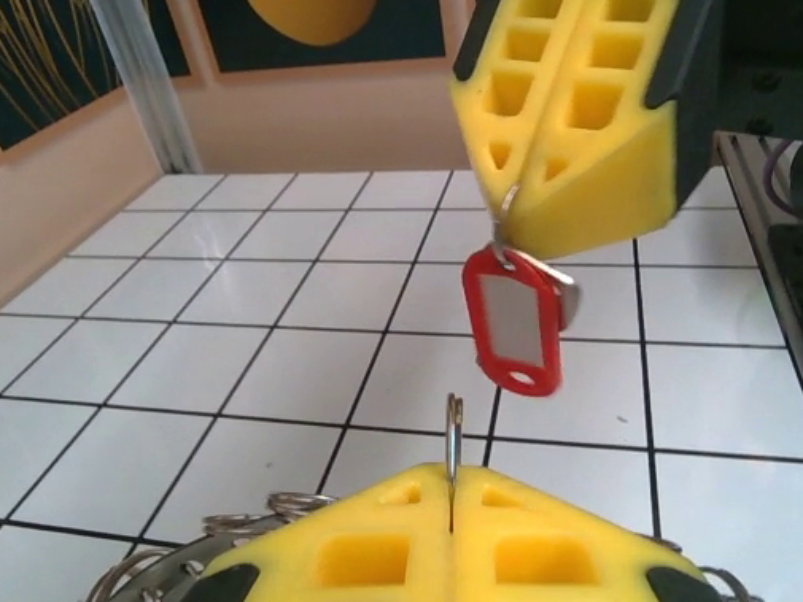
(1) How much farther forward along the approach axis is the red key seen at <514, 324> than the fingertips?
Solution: 4.5 cm
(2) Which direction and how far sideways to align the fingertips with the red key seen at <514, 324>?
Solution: 1.3 cm right
